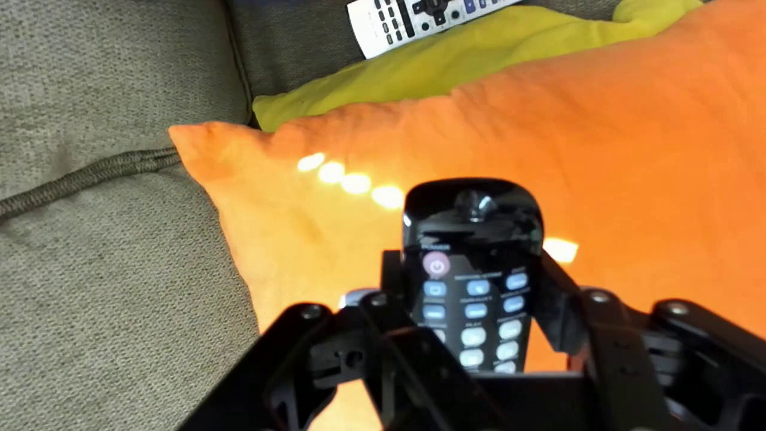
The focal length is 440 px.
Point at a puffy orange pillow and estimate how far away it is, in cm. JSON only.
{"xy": [620, 126], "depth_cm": 22.9}
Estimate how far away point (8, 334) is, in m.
0.252
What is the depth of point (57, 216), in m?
0.300
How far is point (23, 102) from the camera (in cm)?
25.9
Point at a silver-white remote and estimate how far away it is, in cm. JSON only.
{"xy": [392, 23], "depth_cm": 38.5}
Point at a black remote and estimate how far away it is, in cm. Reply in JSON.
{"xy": [471, 219], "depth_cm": 14.5}
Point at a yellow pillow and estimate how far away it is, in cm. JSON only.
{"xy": [525, 33], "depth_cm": 36.6}
